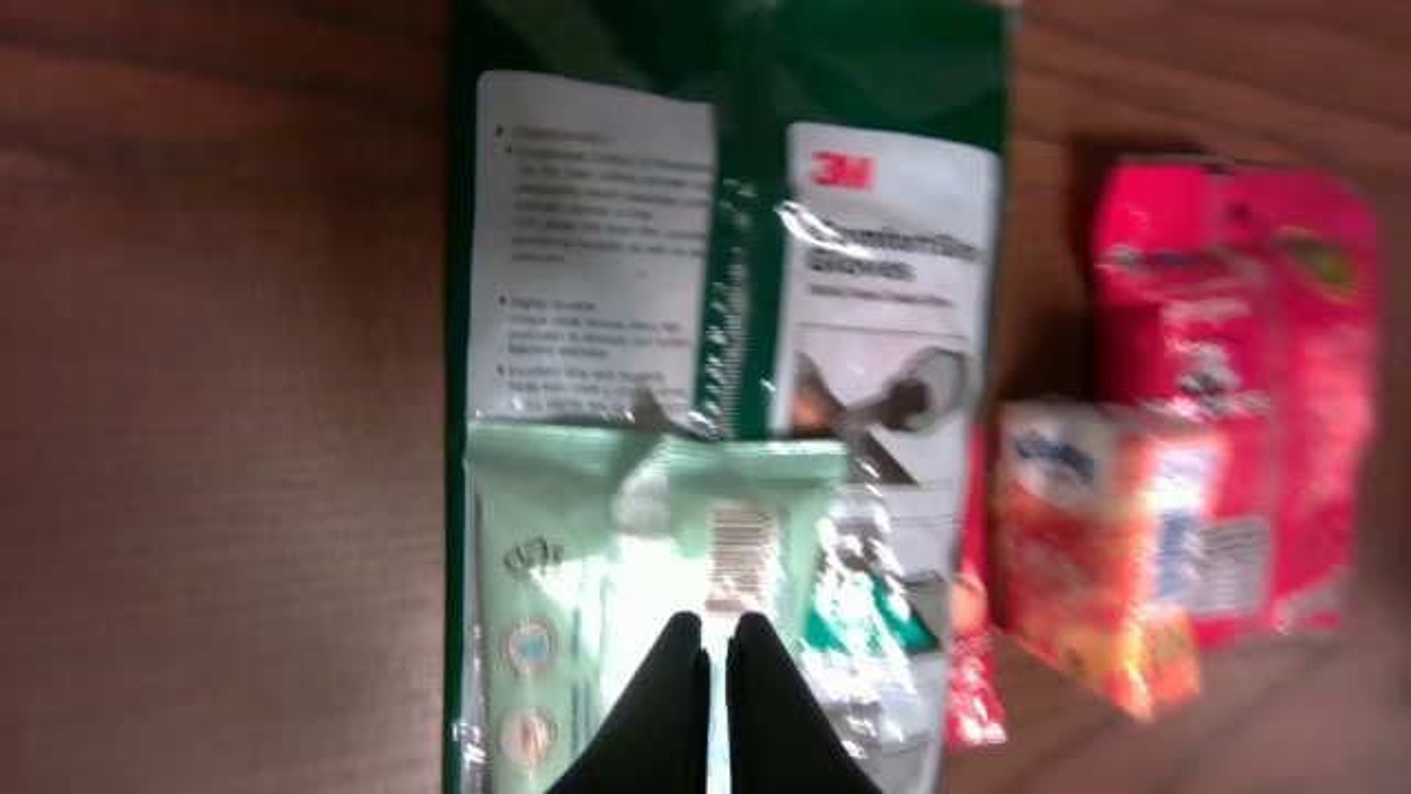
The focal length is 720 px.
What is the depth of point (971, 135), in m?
0.182
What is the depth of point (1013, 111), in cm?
20.0
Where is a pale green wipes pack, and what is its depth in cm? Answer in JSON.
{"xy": [640, 528], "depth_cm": 15.3}
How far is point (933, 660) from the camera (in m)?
0.192
